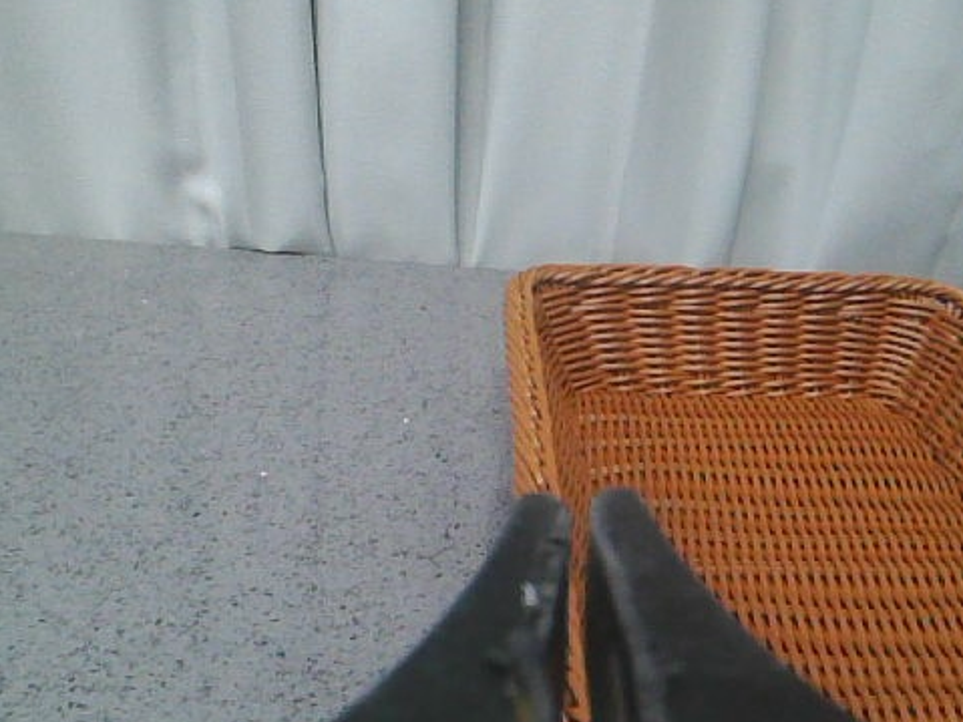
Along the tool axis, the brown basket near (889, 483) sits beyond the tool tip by 28.9 centimeters.
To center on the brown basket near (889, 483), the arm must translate right.
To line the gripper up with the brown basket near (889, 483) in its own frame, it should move 14.3 centimeters to the right and 14.7 centimeters down.
